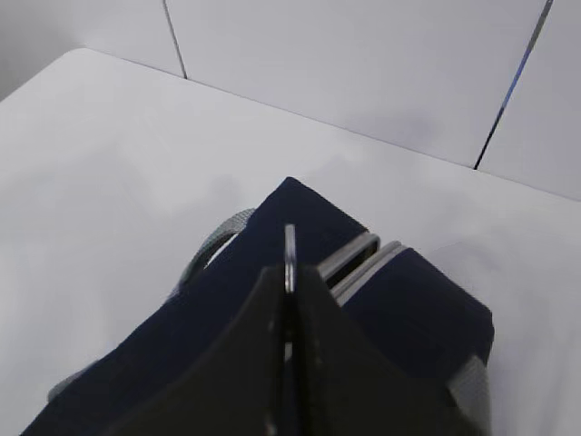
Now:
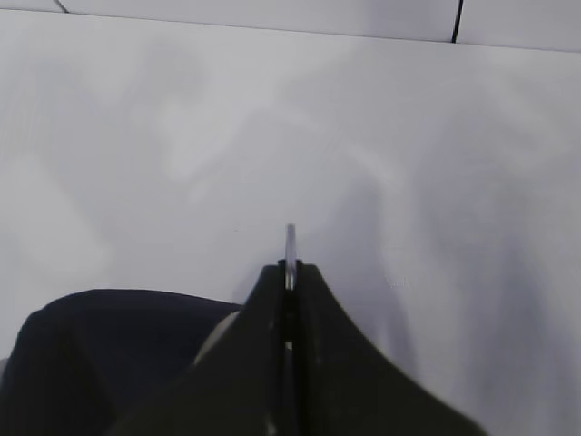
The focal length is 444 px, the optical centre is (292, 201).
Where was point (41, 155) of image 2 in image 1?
[144, 176]
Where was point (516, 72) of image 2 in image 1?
[516, 199]
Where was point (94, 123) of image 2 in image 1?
[193, 163]
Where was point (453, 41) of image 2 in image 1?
[475, 168]
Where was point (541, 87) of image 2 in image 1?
[533, 214]
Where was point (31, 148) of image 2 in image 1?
[137, 169]
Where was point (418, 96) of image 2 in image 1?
[445, 200]
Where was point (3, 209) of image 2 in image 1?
[102, 208]
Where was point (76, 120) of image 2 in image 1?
[179, 158]
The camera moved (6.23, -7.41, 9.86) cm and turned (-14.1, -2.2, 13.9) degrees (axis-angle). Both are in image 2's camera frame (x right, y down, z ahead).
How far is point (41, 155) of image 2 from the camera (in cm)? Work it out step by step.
Match in image 1: (144, 176)
Lens distortion: small
Corrected for the turn = (144, 176) rotated by (14.1, 2.2, -13.9) degrees = (143, 101)
Shift in x = 143 - 41 = 102 px
Pixels from centre = 143 - 292 = -149 px
Depth = (focal length · move right - pixels from centre · move ahead) / shift = (444 · 6.23 - (-149) · 9.86) / 102 = (2766.12 - (-1469.14)) / 102 = 4235.26 / 102 = 41.5 cm
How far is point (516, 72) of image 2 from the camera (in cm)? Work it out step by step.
Match in image 1: (516, 199)
Lens distortion: small
Corrected for the turn = (516, 199) rotated by (14.1, 2.2, -13.9) degrees = (528, 26)
Shift in y = 26 - 72 = -46 px
Pixels from centre = 26 - 201 = -175 px
Depth = (focal length · move down - pixels from centre · move ahead) / shift = (444 · (-7.41) - (-175) · 9.86) / (-46) = (-3290.04 - (-1725.5)) / (-46) = -1564.54 / (-46) = 34.0 cm
